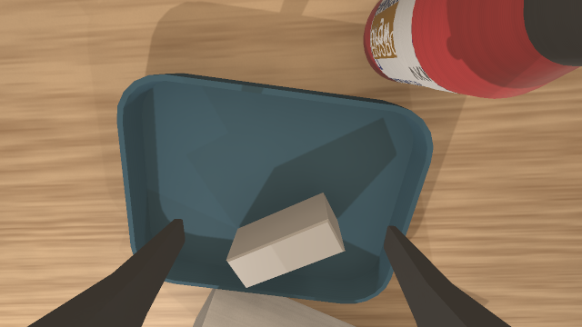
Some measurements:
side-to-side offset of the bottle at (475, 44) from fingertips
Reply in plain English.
Lining my fingers up with the bottle at (475, 44) takes a sideways move of 4.9 cm right.
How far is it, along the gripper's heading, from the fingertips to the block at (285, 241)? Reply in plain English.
The forward distance from the fingertips along the approach axis to the block at (285, 241) is 1.7 cm.
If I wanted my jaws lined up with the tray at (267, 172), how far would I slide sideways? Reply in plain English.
The side offset from the fingertips to the tray at (267, 172) works out to 1.3 cm left.
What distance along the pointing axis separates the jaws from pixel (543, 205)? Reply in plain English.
In the pointing direction, the distance still to close between the jaws and pixel (543, 205) is 4.9 cm.
